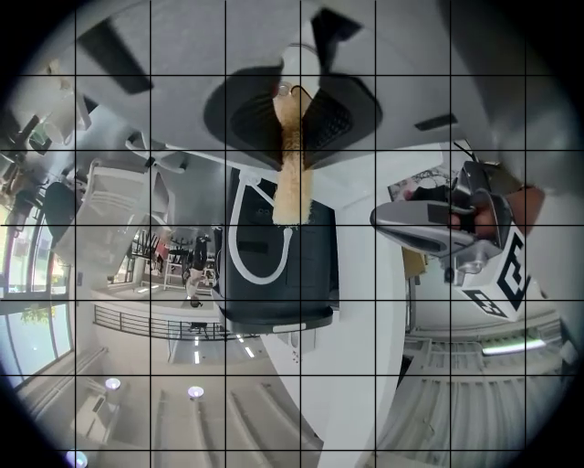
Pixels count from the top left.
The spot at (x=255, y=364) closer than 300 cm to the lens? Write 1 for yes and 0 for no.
0
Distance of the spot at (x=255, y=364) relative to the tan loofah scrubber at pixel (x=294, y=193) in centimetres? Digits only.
690.3
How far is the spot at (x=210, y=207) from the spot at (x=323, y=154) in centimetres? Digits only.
225.2
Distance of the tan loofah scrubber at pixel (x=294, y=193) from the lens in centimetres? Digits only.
9.5
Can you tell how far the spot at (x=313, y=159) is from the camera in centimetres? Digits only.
8.4
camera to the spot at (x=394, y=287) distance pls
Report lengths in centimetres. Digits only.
40.0
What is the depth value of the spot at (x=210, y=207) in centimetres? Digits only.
191.5
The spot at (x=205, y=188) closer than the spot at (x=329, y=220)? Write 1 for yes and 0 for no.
0
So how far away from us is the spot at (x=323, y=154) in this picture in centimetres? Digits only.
7.6
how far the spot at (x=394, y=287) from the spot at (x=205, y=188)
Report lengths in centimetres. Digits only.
196.2
